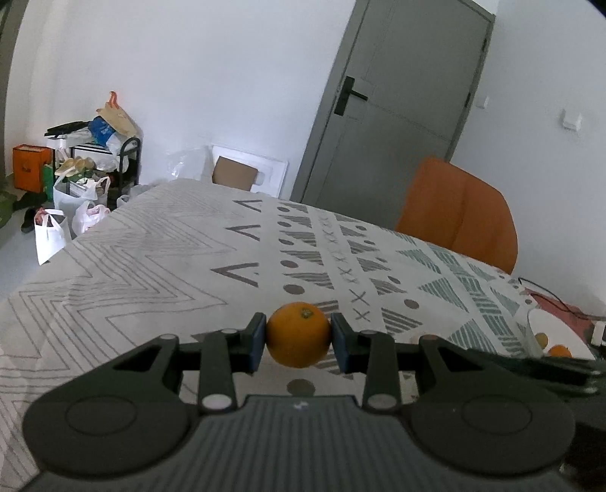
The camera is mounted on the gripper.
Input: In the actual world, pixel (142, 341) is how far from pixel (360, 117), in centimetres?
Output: 159.8 cm
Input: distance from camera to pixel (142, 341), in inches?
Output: It's 6.1 in away.
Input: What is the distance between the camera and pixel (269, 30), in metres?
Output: Its depth is about 1.190 m.
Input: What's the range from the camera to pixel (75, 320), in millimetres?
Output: Estimated at 142 mm.
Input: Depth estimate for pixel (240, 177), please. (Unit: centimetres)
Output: 155.1 cm from the camera.
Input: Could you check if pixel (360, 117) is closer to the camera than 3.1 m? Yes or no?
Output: Yes.
